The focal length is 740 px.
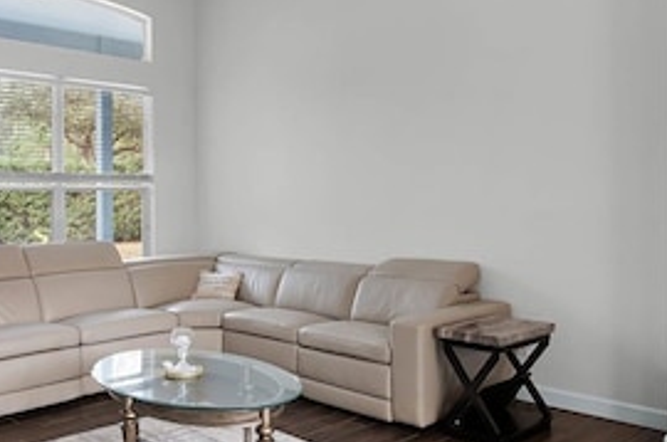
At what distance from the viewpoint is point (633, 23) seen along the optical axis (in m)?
4.02

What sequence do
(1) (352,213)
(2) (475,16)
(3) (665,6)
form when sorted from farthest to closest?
(1) (352,213)
(2) (475,16)
(3) (665,6)

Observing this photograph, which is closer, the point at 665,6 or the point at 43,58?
the point at 665,6

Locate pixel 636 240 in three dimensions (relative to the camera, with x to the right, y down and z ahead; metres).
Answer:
(1.63, 0.10, 4.10)

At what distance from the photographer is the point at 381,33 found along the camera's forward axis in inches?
208

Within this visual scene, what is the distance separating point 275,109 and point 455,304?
8.10 ft

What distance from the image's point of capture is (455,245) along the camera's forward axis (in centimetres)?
490

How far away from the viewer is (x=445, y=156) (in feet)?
16.1

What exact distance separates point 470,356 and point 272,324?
4.29 ft

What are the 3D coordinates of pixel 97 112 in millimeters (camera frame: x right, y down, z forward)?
(-2024, -934, 6180)

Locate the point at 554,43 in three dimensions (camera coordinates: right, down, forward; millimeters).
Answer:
(1281, -1044, 4349)

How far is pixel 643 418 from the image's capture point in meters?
4.09

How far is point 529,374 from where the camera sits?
4.48m

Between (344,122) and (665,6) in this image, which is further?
(344,122)

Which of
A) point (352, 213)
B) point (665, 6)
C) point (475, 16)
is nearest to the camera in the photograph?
point (665, 6)

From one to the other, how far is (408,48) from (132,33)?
2.70m

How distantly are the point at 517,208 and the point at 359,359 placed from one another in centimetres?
134

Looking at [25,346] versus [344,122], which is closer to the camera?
[25,346]

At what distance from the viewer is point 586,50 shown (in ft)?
13.8

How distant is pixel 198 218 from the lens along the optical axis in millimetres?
6864

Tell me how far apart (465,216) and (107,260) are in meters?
2.69

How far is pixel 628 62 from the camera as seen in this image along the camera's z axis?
160 inches

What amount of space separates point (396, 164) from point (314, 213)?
3.02 ft
